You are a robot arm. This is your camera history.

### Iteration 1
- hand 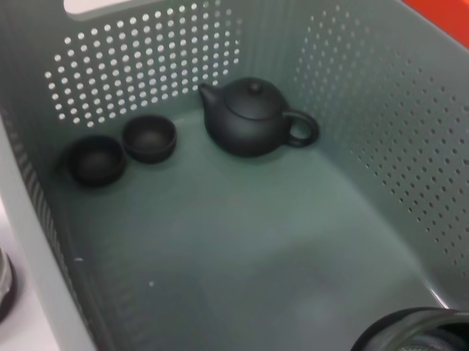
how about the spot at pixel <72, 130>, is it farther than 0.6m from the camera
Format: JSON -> {"value": false}
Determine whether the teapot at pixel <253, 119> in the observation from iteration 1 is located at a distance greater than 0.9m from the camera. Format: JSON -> {"value": false}

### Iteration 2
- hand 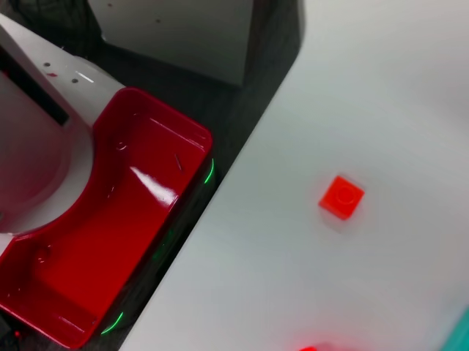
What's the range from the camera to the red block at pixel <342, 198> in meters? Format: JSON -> {"value_m": 0.212}
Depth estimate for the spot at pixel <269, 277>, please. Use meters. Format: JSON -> {"value_m": 0.208}

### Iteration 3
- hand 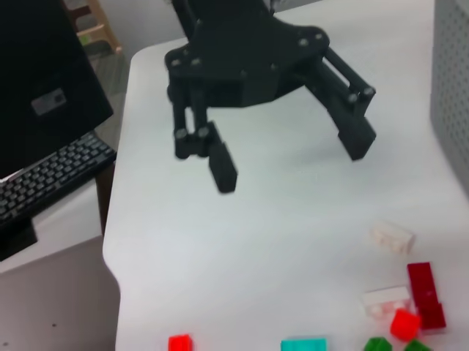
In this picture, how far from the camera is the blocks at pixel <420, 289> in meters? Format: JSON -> {"value_m": 0.309}
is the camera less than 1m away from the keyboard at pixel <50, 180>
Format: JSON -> {"value": true}

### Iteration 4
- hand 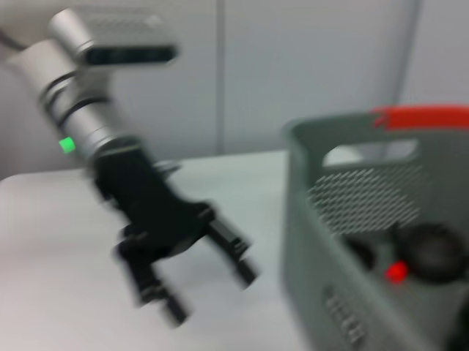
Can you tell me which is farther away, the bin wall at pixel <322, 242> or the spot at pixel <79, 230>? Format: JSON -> {"value": "spot at pixel <79, 230>"}
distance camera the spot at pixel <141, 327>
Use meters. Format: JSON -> {"value_m": 0.446}
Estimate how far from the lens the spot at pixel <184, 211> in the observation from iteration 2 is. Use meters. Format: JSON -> {"value_m": 0.705}
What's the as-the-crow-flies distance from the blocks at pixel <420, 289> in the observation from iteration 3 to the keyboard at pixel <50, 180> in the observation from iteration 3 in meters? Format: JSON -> {"value_m": 0.666}

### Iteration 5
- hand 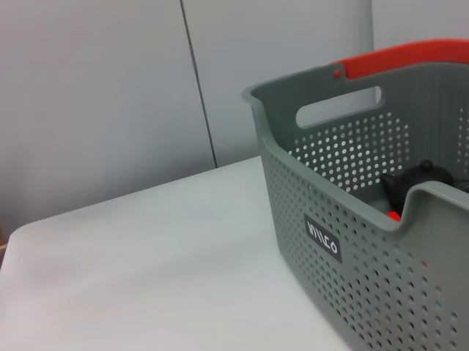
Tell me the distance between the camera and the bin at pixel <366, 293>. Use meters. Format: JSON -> {"value_m": 0.308}

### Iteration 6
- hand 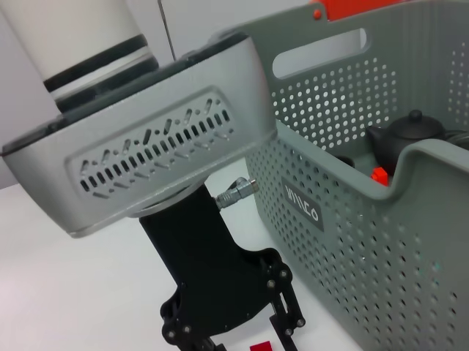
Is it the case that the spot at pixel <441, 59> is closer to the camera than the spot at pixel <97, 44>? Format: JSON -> {"value": false}
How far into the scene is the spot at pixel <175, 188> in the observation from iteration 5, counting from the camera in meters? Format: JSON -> {"value_m": 0.738}
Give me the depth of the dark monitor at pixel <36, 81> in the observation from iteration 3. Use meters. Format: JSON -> {"value_m": 0.646}
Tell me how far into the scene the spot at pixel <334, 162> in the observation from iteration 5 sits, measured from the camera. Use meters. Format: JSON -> {"value_m": 0.534}
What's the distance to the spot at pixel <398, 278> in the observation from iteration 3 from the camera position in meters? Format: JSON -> {"value_m": 0.329}
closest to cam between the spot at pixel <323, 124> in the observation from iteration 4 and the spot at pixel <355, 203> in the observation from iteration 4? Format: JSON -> {"value": "spot at pixel <323, 124> in the observation from iteration 4"}
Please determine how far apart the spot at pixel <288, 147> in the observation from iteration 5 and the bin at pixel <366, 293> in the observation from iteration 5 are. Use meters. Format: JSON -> {"value_m": 0.229}
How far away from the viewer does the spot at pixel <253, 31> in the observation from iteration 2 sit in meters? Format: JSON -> {"value_m": 0.782}
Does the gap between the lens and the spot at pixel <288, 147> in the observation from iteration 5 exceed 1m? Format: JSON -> {"value": false}
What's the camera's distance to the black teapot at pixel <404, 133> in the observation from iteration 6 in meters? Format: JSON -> {"value_m": 0.469}
